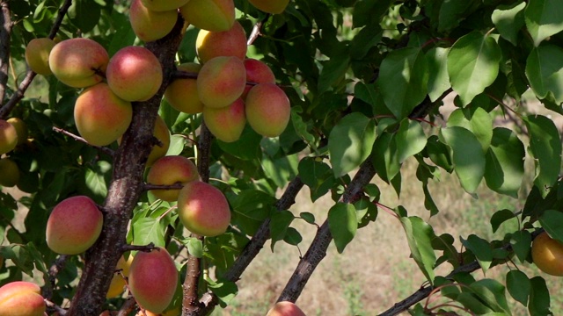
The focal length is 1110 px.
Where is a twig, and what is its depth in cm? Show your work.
Position in the image: (84, 140)
Edge pixels: (53, 127), (114, 154)
Size in pixels = sqrt((114 - 53)^2 + (154 - 127)^2) = 67 px
Physical size: about 5.1 cm
Distance from the camera = focal length * physical size / size in pixels = 1110 * 5.1 / 67 = 84.5 cm
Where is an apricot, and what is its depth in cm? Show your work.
Position in the image: (101, 115)
Edge pixels: (89, 87), (113, 141)
Size in pixels = sqrt((113 - 89)^2 + (141 - 87)^2) = 59 px
Physical size: about 4.4 cm
Distance from the camera = focal length * physical size / size in pixels = 1110 * 4.4 / 59 = 82.8 cm
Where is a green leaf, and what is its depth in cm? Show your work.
Position in the image: (544, 151)
Edge pixels: (540, 115), (546, 194)
Size in pixels = sqrt((546 - 540)^2 + (194 - 115)^2) = 79 px
Physical size: about 7.2 cm
Distance from the camera = focal length * physical size / size in pixels = 1110 * 7.2 / 79 = 101.2 cm
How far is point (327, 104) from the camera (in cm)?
127.4
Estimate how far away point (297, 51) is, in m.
1.351
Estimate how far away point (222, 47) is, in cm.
87.8
